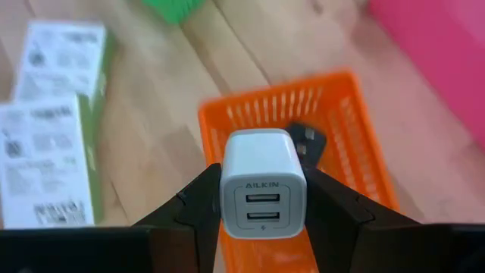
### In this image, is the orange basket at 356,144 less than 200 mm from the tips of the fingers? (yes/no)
Yes

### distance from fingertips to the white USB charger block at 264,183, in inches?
About 0.9 in

